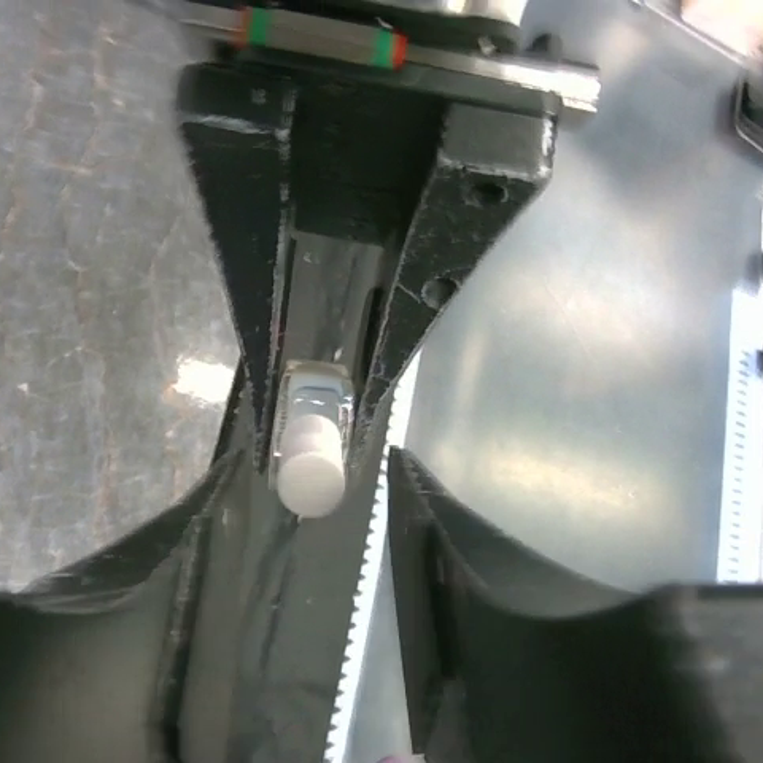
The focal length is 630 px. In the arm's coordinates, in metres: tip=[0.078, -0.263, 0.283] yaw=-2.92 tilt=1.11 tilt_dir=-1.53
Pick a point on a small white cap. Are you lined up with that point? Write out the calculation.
Small white cap: at (310, 468)
Going straight down, the gripper lands at: (318, 461)
Offset right in the image ~ -0.007 m
Offset up in the image ~ -0.003 m
Image right, in the arm's axes = (cos(yaw), sin(yaw)) = (cos(-2.92), sin(-2.92)) = (-0.976, -0.220)
Image up, in the arm's axes = (-sin(yaw), cos(yaw)) = (0.220, -0.976)
Move = offset right * image right + offset up * image up = -0.007 * (-0.976, -0.220) + (-0.003) * (0.220, -0.976) = (0.006, 0.004) m
Target = tip + move = (0.078, -0.263) + (0.006, 0.004) = (0.084, -0.259) m
Distance to move = sqrt(0.006**2 + 0.004**2) = 0.007 m
Lined up (within 0.02 m)? 0.007 < 0.02, so yes
